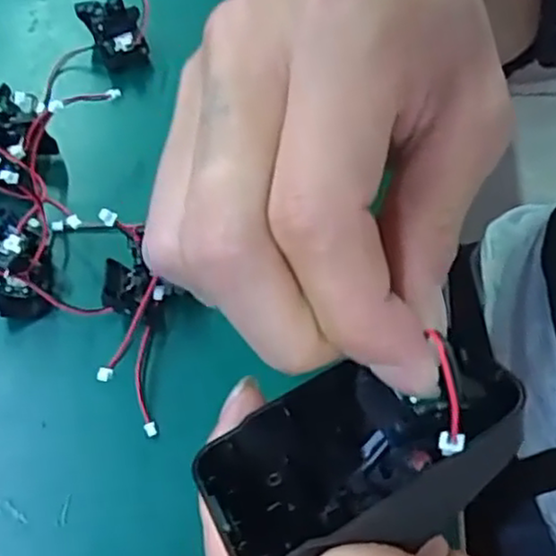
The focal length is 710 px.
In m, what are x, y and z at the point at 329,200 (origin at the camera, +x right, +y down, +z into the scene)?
(0.009, -0.014, 0.132)

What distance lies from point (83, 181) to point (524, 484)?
9.15 inches

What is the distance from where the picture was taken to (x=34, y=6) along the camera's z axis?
336 millimetres

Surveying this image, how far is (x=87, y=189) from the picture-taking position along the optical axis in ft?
0.983

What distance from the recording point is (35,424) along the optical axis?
0.833 feet

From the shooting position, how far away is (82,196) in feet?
0.981

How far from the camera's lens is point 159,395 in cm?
26.1

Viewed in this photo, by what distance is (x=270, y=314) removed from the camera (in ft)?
0.462

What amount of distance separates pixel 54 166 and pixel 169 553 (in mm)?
167

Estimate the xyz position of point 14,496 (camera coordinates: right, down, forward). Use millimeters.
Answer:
(-95, 79, 243)

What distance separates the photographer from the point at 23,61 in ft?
1.069

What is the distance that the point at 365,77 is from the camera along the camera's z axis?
13.6 cm

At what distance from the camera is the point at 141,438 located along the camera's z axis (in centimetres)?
25.5

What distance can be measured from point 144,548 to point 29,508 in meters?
0.044

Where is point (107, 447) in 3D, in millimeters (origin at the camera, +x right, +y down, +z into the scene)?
(-63, 62, 253)
